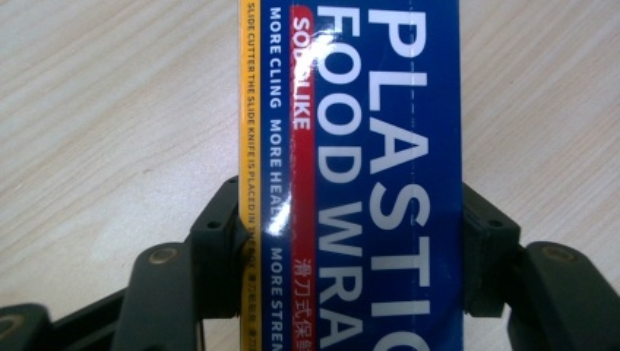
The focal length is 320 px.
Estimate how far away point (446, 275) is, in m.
0.066
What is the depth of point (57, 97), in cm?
11.5
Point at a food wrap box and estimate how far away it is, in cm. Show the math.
Location: (351, 176)
Edges: (240, 175), (461, 175)
Apparent size = 461 − 240 = 221 px
Physical size ≈ 4.6 cm
Distance = focal length × physical size / apparent size = 320 × 4.6 / 221 = 6.7 cm
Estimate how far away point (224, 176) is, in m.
0.121
